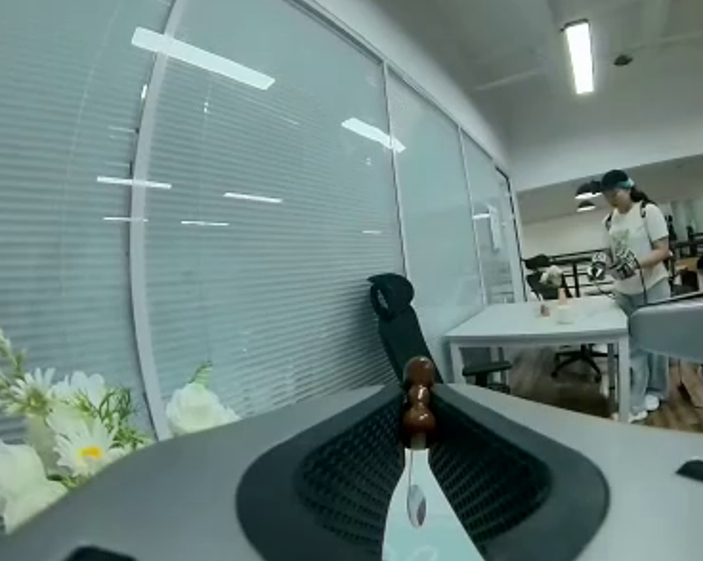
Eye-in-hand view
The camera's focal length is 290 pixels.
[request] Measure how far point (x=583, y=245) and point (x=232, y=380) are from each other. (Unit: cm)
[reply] My estimate is 515.4 cm.
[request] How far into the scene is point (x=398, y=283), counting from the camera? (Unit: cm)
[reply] It's about 118.4 cm away.
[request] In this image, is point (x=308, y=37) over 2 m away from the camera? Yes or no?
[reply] no
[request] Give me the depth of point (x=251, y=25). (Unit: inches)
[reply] Around 32.5 in.
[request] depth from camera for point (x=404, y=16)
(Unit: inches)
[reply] Its depth is about 65.0 in.
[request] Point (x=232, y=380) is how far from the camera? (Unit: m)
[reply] Roughly 0.784 m from the viewpoint.
